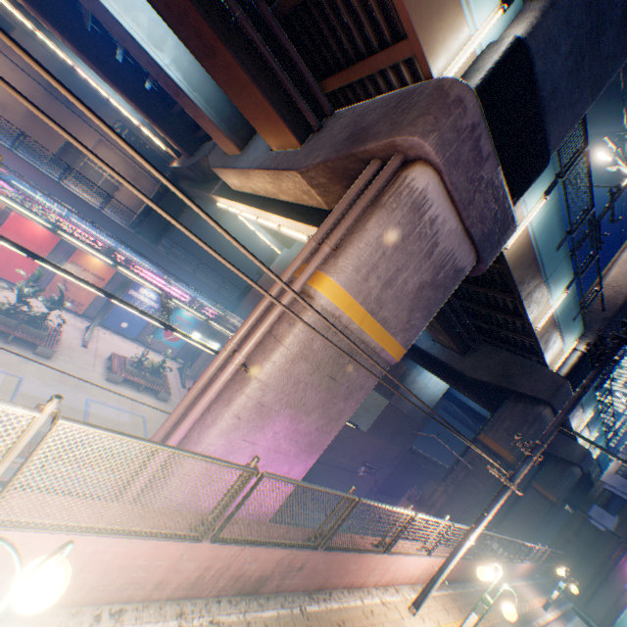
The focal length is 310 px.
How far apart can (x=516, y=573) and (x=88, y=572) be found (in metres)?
22.8

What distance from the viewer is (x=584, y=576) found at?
22.8 m

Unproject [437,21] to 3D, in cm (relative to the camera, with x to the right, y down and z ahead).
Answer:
(221, -521, 558)

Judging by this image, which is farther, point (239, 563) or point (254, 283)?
point (239, 563)

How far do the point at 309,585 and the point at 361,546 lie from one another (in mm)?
1266

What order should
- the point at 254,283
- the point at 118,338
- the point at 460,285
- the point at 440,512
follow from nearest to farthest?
the point at 254,283 < the point at 460,285 < the point at 440,512 < the point at 118,338

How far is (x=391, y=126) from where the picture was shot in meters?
6.00

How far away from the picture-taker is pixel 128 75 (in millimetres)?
18641

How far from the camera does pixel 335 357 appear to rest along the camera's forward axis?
6.49m

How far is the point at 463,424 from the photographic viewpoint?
215ft

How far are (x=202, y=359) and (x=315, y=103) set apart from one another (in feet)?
78.7

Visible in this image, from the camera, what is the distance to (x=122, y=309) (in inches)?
934

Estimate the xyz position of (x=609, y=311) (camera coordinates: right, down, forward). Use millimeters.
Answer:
(13833, -114, 14633)

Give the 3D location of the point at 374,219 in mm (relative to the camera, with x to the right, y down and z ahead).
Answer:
(1138, -1738, 5824)

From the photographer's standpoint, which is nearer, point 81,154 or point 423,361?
point 423,361

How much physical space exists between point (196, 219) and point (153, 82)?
26.2 meters

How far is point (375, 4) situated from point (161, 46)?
8483 mm

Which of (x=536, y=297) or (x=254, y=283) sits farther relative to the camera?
(x=536, y=297)

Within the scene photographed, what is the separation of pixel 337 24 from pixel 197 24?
311cm

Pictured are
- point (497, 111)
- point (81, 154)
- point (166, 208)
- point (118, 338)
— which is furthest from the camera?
point (81, 154)

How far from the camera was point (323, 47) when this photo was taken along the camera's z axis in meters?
7.32

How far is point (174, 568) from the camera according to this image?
415 cm

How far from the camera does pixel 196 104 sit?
11602 millimetres
